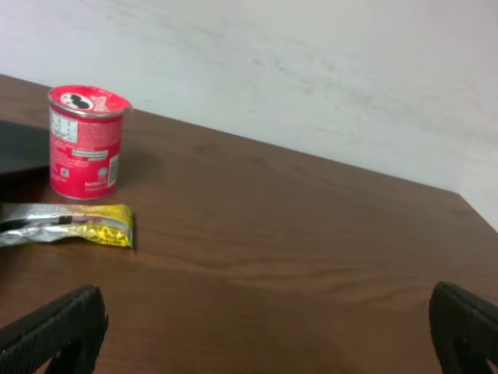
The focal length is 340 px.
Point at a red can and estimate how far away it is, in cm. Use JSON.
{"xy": [88, 109], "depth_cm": 32.0}
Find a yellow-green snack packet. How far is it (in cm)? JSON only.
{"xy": [19, 223], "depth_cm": 28.2}
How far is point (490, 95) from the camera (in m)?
0.60
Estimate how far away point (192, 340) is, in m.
0.26
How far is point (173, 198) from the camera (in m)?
0.40
